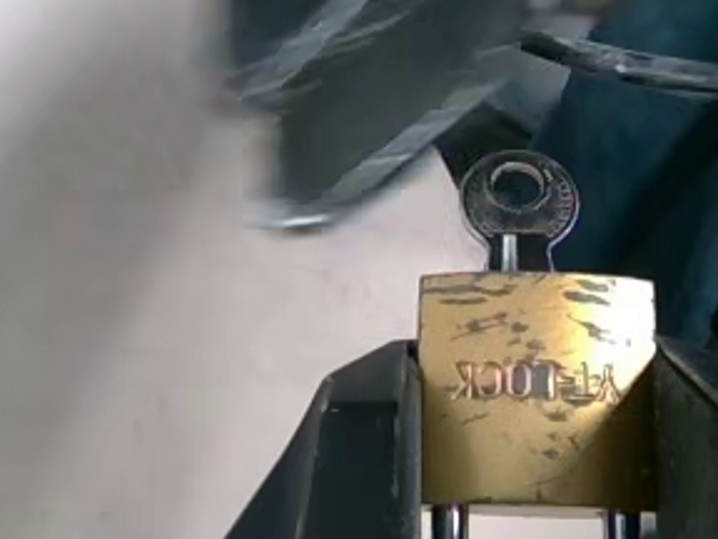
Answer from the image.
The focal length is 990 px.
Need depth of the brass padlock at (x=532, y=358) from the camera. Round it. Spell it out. Nine centimetres
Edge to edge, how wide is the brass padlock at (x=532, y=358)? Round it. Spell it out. Two centimetres
